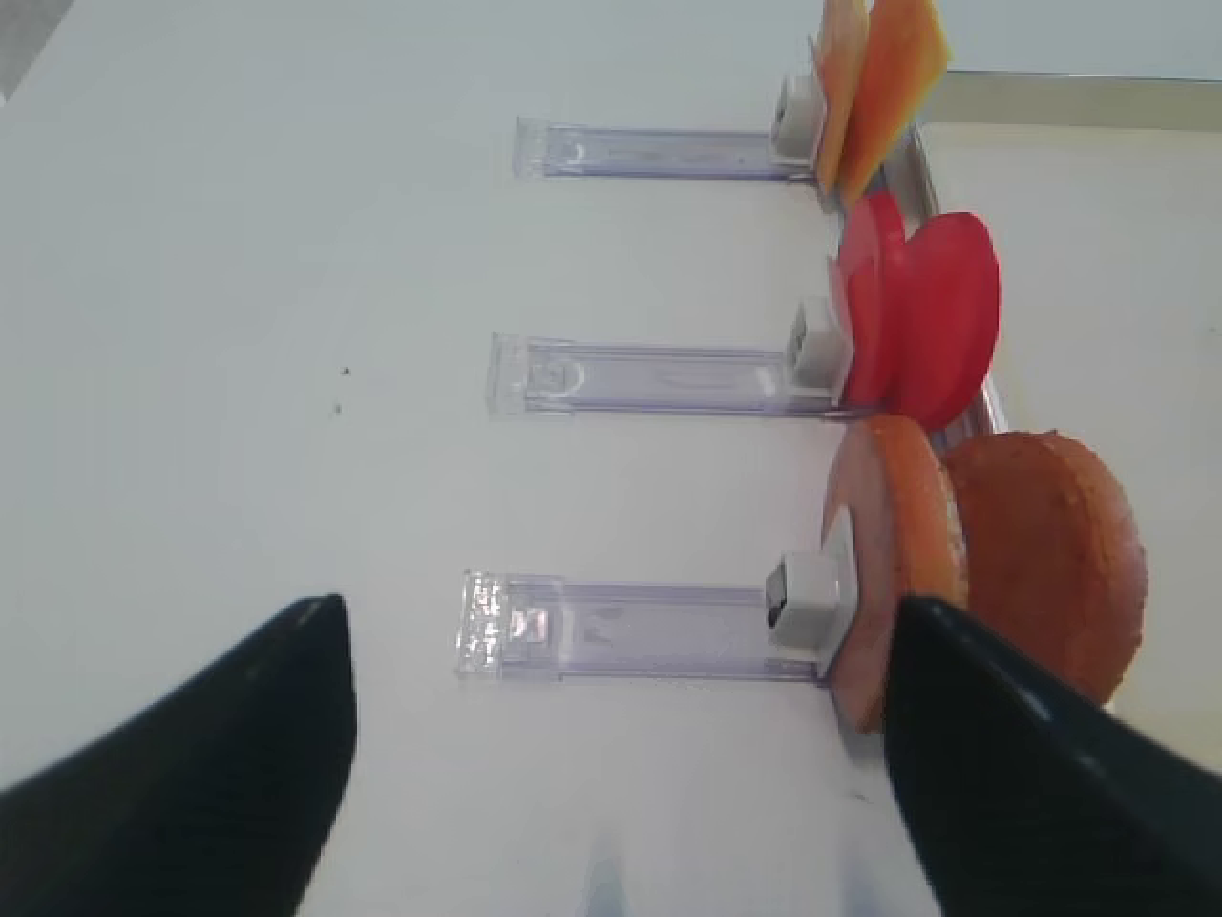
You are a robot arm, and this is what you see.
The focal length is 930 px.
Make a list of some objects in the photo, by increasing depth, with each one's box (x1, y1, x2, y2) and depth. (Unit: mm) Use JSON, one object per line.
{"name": "brown round disc", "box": [823, 415, 968, 732], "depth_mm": 257}
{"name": "brown round disc", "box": [945, 434, 1148, 703], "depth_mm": 262}
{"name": "clear plastic rail", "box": [456, 571, 817, 680], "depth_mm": 332}
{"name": "red oval disc", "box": [886, 212, 1001, 432], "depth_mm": 337}
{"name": "red oval disc", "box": [836, 191, 907, 407], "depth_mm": 350}
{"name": "orange flat block", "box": [838, 0, 949, 206], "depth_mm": 397}
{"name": "clear plastic rail", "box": [487, 334, 863, 418], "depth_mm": 399}
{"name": "orange flat block", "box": [815, 0, 869, 195], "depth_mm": 418}
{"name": "clear plastic rail", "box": [514, 118, 810, 181], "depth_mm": 486}

